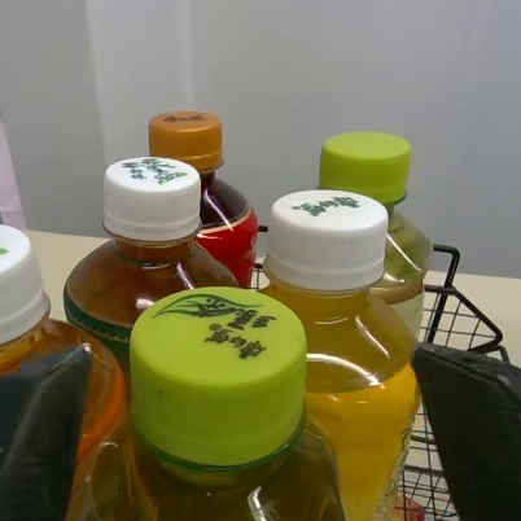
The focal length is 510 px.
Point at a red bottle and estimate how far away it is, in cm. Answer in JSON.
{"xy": [185, 135], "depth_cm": 19.4}
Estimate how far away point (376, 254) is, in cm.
14.0
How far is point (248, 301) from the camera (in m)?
0.099
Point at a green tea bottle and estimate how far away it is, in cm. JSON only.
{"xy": [211, 513], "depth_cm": 9.5}
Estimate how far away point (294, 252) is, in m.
0.140
